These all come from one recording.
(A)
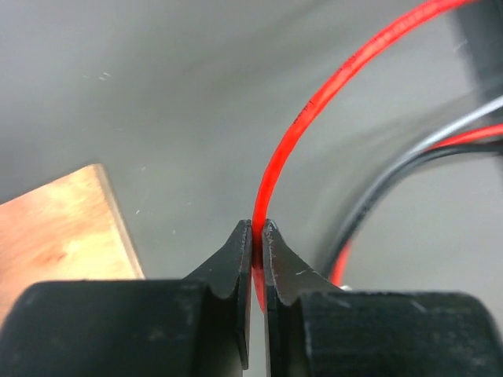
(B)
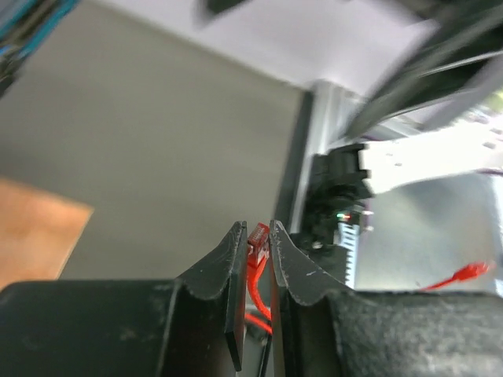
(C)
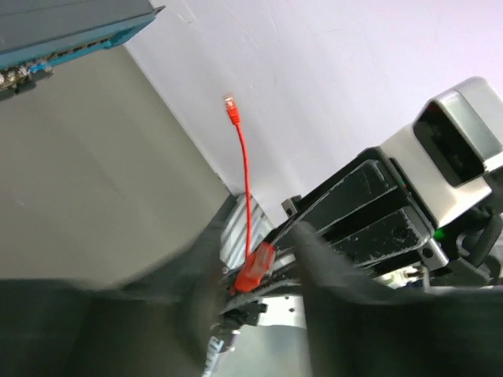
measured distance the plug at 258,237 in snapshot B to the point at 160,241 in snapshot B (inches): 13.9
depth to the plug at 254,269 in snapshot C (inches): 6.6
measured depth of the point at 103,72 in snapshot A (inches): 9.5
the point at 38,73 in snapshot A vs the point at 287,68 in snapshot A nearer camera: point at 287,68 in snapshot A
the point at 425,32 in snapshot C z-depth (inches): 19.1
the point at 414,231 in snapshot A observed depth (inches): 8.1
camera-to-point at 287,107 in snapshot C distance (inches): 24.8
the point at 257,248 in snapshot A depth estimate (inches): 4.2
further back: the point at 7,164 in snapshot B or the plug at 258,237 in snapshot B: point at 7,164 in snapshot B
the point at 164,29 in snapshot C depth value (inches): 24.3
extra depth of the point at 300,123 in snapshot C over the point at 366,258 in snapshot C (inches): 18.4
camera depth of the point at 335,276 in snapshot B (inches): 20.7
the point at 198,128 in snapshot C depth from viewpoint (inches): 27.8
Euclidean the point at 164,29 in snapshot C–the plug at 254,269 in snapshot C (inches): 23.9
